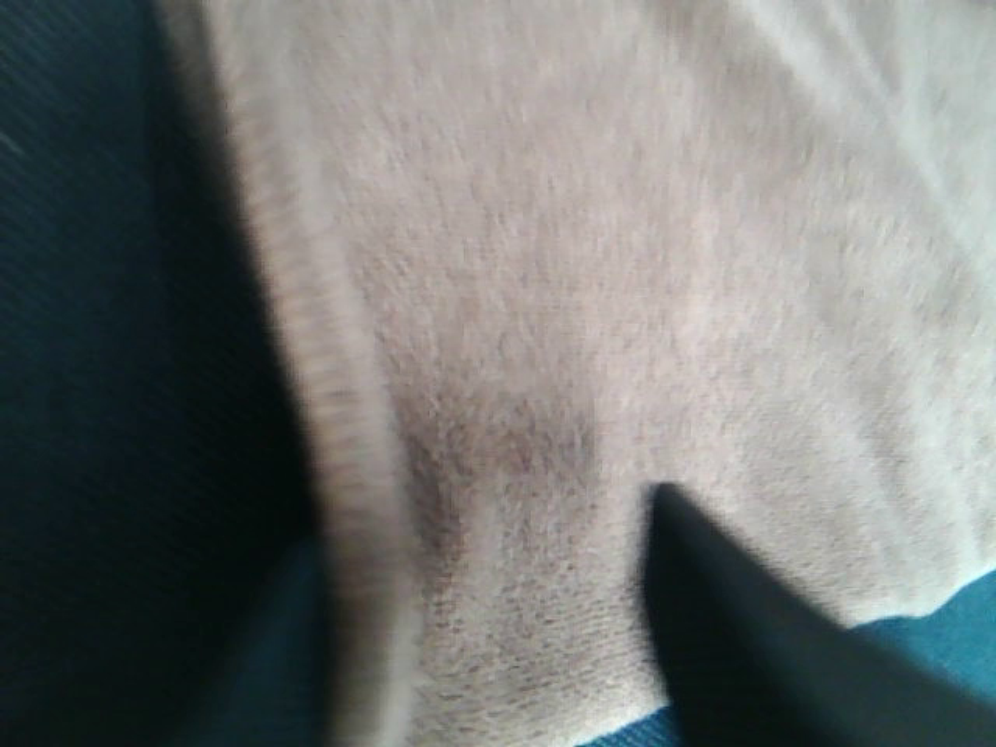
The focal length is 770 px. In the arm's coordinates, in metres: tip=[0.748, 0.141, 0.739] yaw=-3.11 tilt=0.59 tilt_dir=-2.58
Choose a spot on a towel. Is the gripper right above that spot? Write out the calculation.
Towel: pixel (585, 252)
Spot straight below the gripper: (472, 528)
Gap right in the picture ≈ 0.025 m
Gap up in the picture ≈ 0.046 m
Picture right, in the arm's axes = (cos(yaw), sin(yaw)) = (cos(-3.11), sin(-3.11)) = (-1.000, -0.032)
Picture up, in the arm's axes = (-sin(yaw), cos(yaw)) = (0.032, -1.000)
Move = gap right × picture right + gap up × picture up = 0.025 × (-1.000, -0.032) + 0.046 × (0.032, -1.000) = (-0.024, -0.047) m
Target = tip + move = (0.748, 0.141) + (-0.024, -0.047) = (0.724, 0.094) m
Distance to move = √((-0.024)² + (-0.047)²) = 0.053 m
Lined up (within 0.02 m)? 0.053 ≥ 0.02, so no
